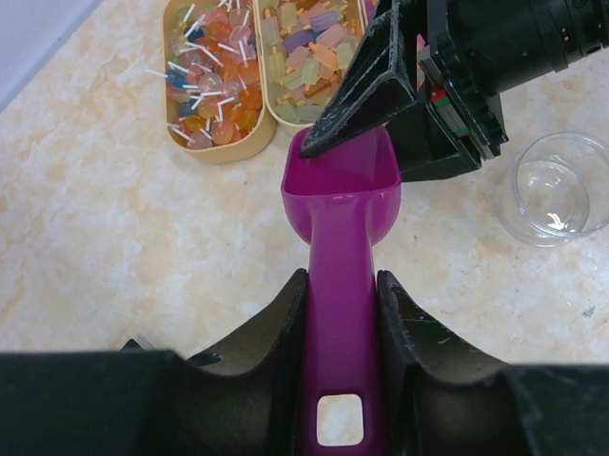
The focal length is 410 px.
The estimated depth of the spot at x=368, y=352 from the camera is 11.1 cm.
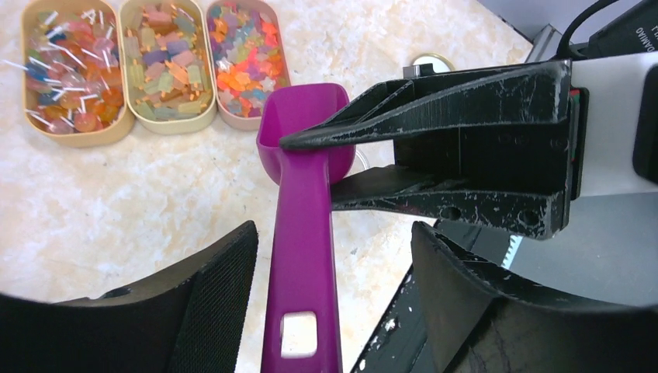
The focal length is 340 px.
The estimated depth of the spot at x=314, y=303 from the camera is 10.0 cm.
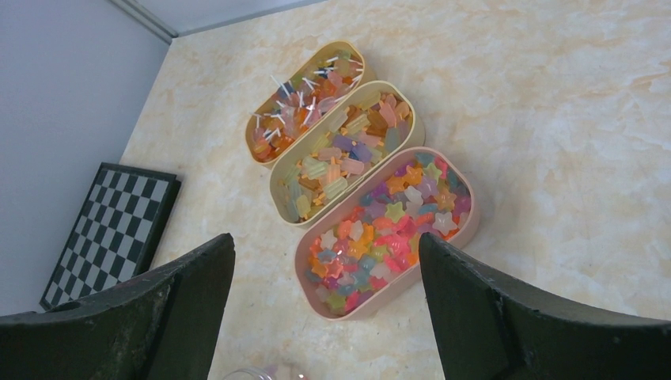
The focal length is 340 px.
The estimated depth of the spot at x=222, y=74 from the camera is 64.0 cm.
